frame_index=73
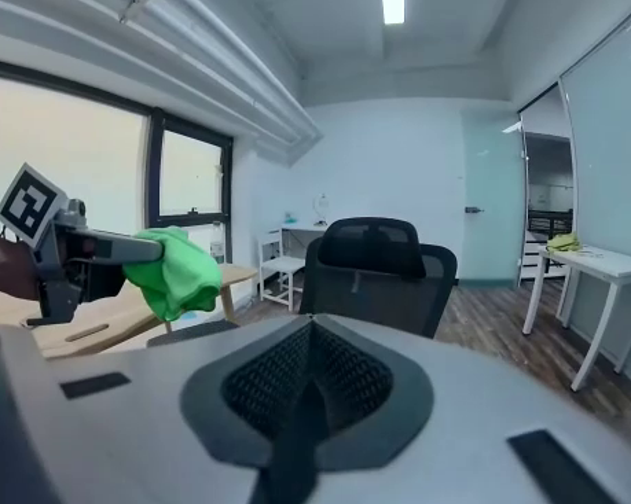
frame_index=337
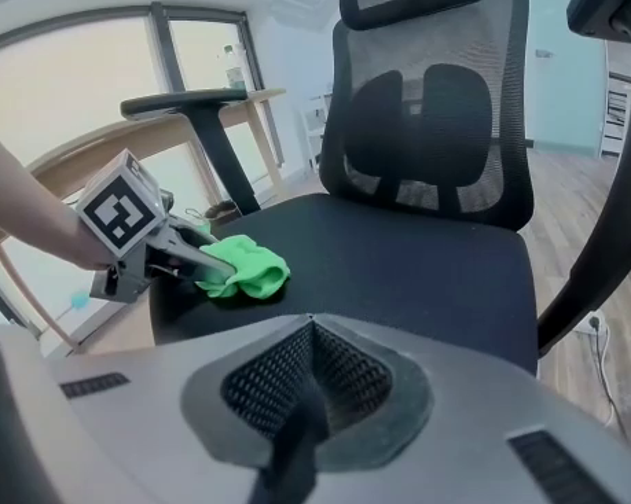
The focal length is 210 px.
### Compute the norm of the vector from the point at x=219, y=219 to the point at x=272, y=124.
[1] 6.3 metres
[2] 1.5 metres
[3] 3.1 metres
[2] 1.5 metres

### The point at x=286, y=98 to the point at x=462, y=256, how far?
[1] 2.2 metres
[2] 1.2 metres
[1] 2.2 metres

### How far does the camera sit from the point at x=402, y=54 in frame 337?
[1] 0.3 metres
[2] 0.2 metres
[1] 0.3 metres

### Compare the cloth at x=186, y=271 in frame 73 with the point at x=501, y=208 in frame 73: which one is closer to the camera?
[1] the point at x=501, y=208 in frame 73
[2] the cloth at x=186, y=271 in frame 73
[2] the cloth at x=186, y=271 in frame 73

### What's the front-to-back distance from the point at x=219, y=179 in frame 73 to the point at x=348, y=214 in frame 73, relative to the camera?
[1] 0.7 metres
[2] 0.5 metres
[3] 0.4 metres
[1] 0.7 metres

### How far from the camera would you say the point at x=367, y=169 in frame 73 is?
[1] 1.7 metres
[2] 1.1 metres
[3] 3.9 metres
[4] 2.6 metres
[4] 2.6 metres

